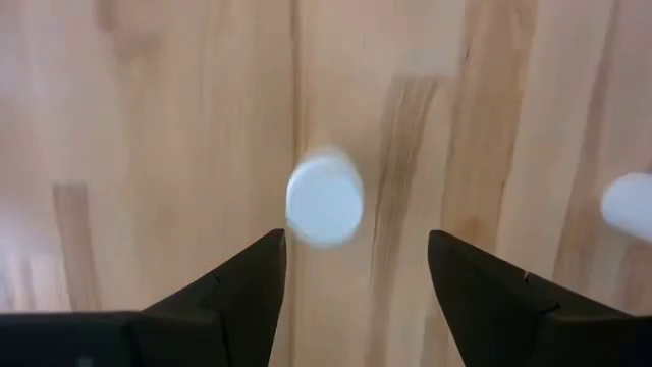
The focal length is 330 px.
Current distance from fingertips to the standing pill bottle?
About 9.9 centimeters

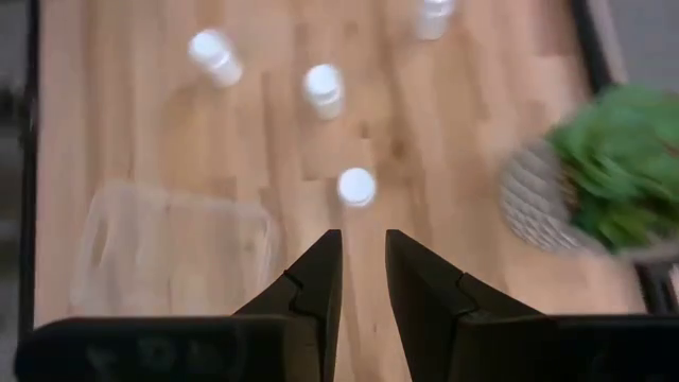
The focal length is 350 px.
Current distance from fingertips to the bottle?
About 29.2 centimeters

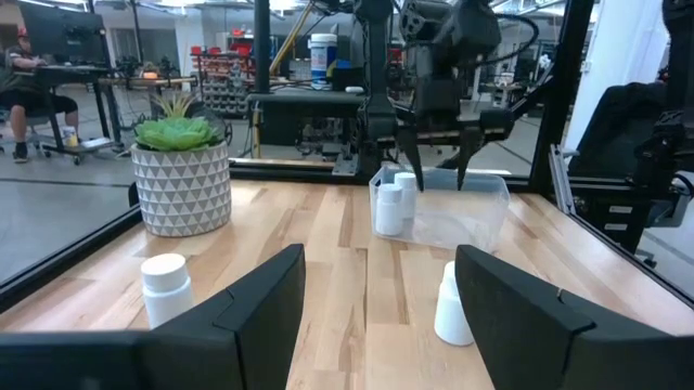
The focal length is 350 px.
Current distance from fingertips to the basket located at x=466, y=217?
About 42.8 centimeters

